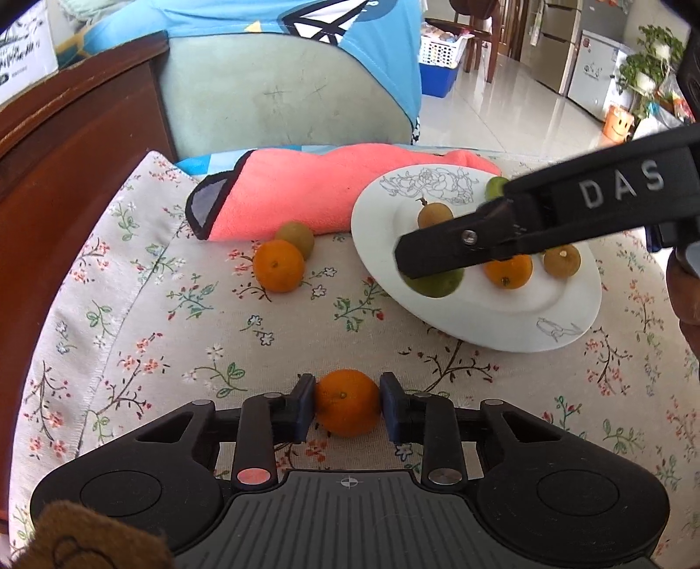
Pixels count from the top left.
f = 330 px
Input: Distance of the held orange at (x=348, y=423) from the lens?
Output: About 5.4 in
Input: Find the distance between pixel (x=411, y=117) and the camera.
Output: About 14.0 in
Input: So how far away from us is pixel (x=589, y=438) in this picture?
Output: About 5.7 in
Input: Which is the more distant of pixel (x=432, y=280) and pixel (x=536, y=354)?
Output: Pixel (x=536, y=354)
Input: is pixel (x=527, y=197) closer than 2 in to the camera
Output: Nope
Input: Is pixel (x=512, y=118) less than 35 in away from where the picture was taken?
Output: Nope
